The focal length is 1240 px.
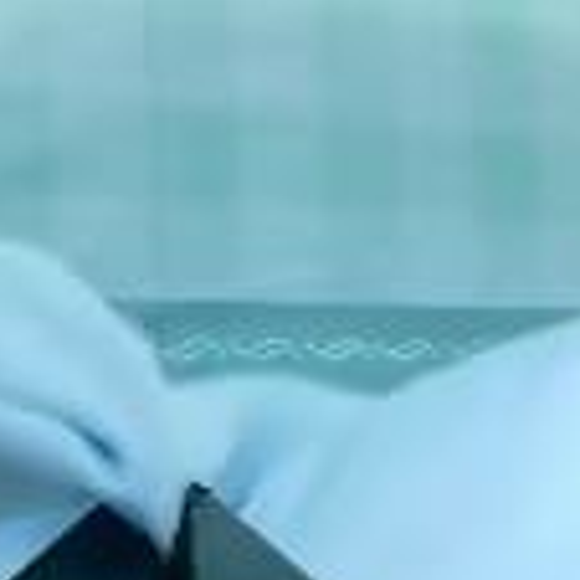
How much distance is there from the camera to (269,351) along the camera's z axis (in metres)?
0.479

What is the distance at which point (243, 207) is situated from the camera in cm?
48.1

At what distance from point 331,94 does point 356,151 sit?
0.025 meters

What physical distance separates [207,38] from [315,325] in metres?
0.120

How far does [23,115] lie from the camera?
1.440 feet

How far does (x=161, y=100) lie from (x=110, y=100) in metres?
0.021

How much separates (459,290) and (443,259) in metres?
0.015

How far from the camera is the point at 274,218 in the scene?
489mm

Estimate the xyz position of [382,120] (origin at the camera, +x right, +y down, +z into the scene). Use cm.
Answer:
(3.8, -7.1, 52.4)

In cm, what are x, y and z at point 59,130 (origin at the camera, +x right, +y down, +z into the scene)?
(-8.4, -5.8, 44.5)

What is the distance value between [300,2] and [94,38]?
95mm

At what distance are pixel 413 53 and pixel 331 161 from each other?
2.66 inches

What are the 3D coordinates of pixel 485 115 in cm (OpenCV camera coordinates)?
(8.5, -7.6, 55.4)

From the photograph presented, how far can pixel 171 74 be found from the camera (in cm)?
47.4

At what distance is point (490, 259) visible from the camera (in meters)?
0.545

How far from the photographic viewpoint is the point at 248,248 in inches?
18.91

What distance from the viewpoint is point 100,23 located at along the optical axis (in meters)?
0.462

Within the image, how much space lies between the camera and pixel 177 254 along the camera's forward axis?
463 millimetres
